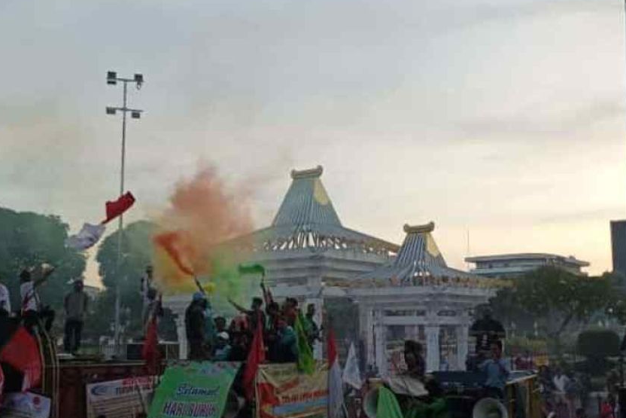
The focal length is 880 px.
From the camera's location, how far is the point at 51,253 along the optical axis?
212ft

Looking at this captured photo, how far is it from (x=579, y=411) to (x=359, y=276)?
2569cm

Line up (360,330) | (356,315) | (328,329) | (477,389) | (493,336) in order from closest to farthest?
(477,389), (493,336), (328,329), (360,330), (356,315)

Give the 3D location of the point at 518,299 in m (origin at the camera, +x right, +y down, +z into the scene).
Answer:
(13.88, 6.10, 59.31)

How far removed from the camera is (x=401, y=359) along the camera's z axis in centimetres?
2639

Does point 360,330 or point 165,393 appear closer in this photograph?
point 165,393

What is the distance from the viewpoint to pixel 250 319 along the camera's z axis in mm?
14146

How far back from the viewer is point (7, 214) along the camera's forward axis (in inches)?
2569

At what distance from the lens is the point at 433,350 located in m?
40.5

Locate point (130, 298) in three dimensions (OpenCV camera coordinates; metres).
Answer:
(-14.11, 6.93, 67.45)

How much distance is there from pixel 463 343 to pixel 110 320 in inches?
1364

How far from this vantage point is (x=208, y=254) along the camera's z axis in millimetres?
34573

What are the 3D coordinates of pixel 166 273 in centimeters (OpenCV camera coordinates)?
(-528, 234, 3152)

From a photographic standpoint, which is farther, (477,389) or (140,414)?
(140,414)

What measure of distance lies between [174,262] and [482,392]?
1512cm

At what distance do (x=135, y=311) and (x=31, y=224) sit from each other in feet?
34.7

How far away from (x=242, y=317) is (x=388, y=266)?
29611 mm

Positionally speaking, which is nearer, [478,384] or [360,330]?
[478,384]

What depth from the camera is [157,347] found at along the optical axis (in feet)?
51.8

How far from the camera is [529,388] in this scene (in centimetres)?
1434

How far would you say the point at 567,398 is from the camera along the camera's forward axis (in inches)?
954

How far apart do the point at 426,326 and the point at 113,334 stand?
1276 inches

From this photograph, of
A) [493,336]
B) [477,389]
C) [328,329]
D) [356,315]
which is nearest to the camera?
[477,389]
